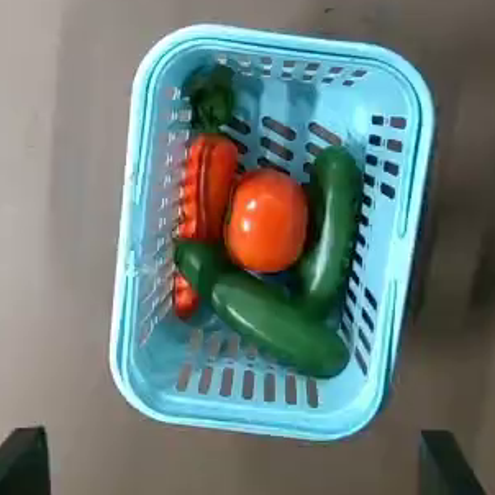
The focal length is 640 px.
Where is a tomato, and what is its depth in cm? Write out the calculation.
Pixel: (266, 222)
Edges: (266, 169), (266, 272)
Size in the image = 272 − 169 = 103 px
Physical size ≈ 8.4 cm
Depth = focal length × physical size / size in the image = 640 × 8.4 / 103 = 52.2 cm
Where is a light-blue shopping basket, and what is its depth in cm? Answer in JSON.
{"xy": [395, 308], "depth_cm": 43.9}
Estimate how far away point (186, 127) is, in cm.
53.2
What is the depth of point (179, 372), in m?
0.49
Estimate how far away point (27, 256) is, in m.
0.58
